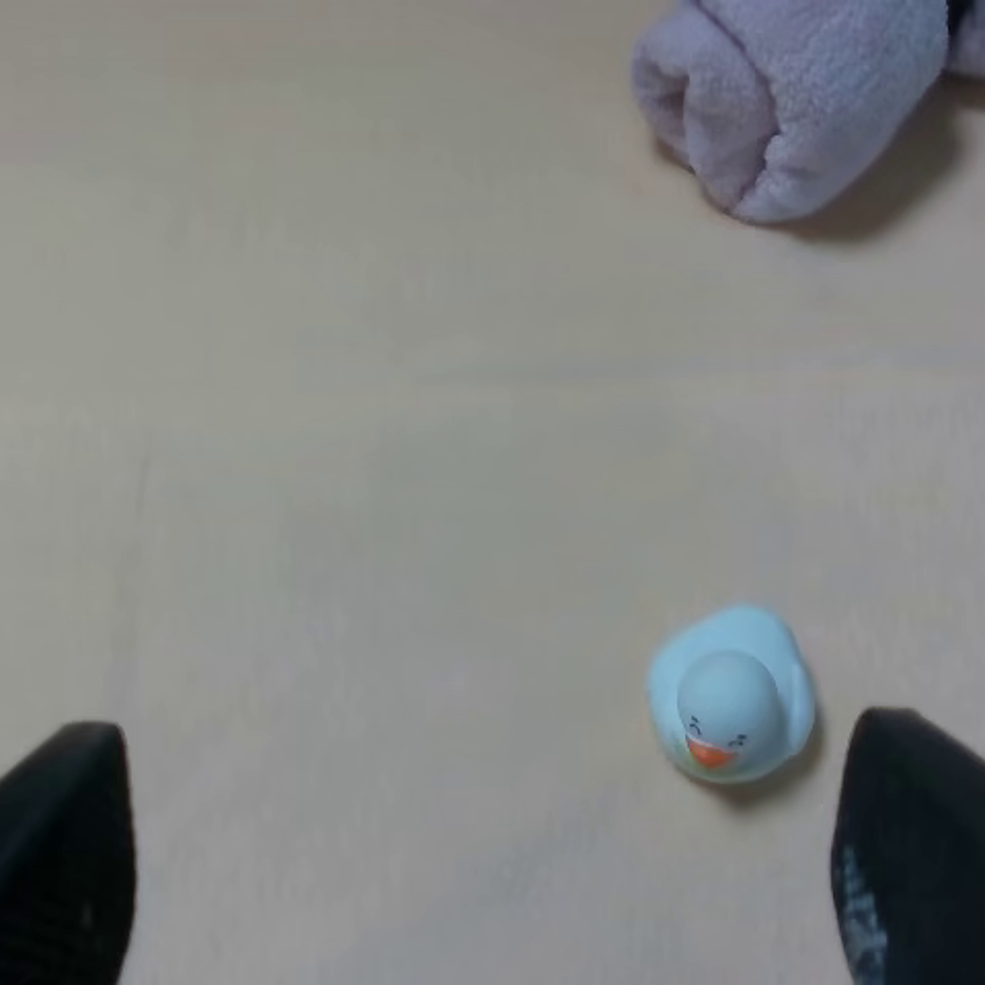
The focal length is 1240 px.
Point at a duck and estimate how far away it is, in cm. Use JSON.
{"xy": [731, 694], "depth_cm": 33.4}
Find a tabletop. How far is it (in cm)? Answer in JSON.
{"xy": [282, 411], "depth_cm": 43.5}
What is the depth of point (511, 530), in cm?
40.5
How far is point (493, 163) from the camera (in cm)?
48.9
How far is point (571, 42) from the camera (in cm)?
52.1
